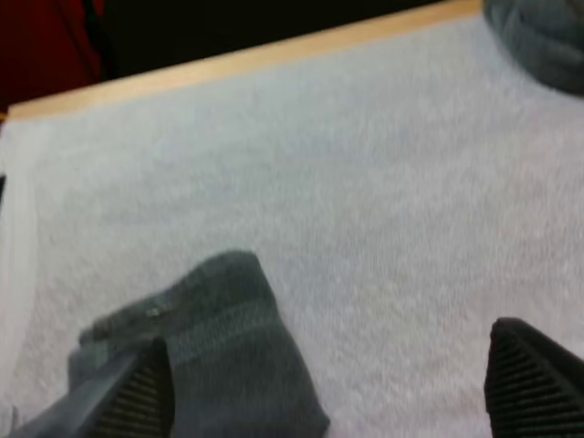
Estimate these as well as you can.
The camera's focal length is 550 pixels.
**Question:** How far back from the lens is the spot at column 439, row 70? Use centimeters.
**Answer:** Roughly 59.7 centimeters.

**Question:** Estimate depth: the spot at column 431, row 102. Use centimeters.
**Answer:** Roughly 55.8 centimeters.

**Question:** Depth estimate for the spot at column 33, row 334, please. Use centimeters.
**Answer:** Roughly 41.1 centimeters.

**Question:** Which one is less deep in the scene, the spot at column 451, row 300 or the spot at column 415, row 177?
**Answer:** The spot at column 451, row 300.

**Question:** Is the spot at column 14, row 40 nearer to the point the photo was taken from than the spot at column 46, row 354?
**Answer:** No.

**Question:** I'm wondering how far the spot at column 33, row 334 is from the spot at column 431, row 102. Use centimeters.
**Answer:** Roughly 41.1 centimeters.

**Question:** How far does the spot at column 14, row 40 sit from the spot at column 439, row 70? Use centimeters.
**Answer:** Roughly 89.9 centimeters.

